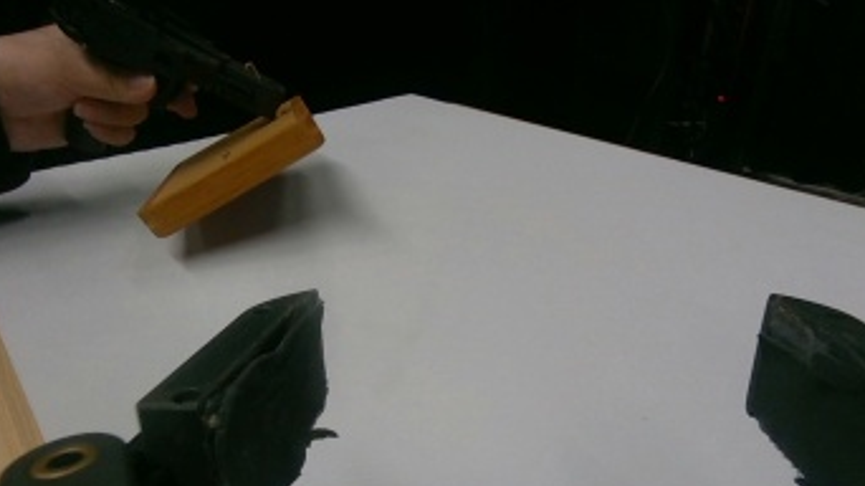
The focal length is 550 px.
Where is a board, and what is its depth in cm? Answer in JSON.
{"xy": [233, 168], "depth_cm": 34.4}
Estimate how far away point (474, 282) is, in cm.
33.6
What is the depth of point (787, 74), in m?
1.485
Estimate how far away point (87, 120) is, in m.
0.374
